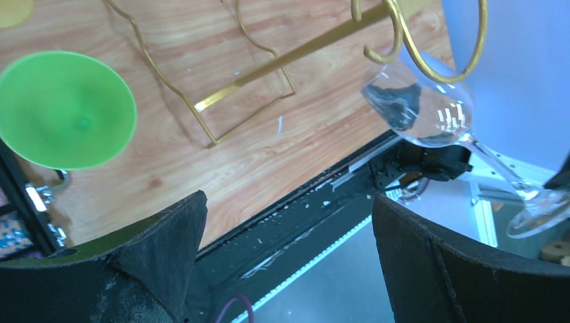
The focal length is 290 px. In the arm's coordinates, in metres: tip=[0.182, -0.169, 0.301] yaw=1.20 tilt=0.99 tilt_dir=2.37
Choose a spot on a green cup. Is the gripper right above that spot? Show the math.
Green cup: pixel (68, 105)
Where the gripper would land: (180, 173)
Offset right in the image ≈ -0.115 m
Offset up in the image ≈ 0.068 m
Image right, in the arm's axes = (cos(yaw), sin(yaw)) = (cos(1.20), sin(1.20)) = (0.362, 0.932)
Image up, in the arm's axes = (-sin(yaw), cos(yaw)) = (-0.932, 0.362)
Move = offset right × image right + offset up × image up = -0.115 × (0.362, 0.932) + 0.068 × (-0.932, 0.362) = (-0.105, -0.083) m
Goal = tip + move = (0.182, -0.169) + (-0.105, -0.083) = (0.077, -0.252) m
Distance to move = √((-0.105)² + (-0.083)²) = 0.134 m
Lined up (within 0.02 m)? 0.134 ≥ 0.02, so no
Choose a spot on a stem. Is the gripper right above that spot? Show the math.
Stem: pixel (527, 190)
Where the gripper would land: (180, 173)
Offset right in the image ≈ 0.200 m
Offset up in the image ≈ -0.001 m
Image right, in the arm's axes = (cos(yaw), sin(yaw)) = (cos(1.20), sin(1.20)) = (0.362, 0.932)
Image up, in the arm's axes = (-sin(yaw), cos(yaw)) = (-0.932, 0.362)
Move = offset right × image right + offset up × image up = 0.200 × (0.362, 0.932) + (-0.001) × (-0.932, 0.362) = (0.073, 0.186) m
Goal = tip + move = (0.182, -0.169) + (0.073, 0.186) = (0.255, 0.017) m
Distance to move = √(0.073² + 0.186²) = 0.200 m
Lined up (within 0.02 m)? 0.200 ≥ 0.02, so no
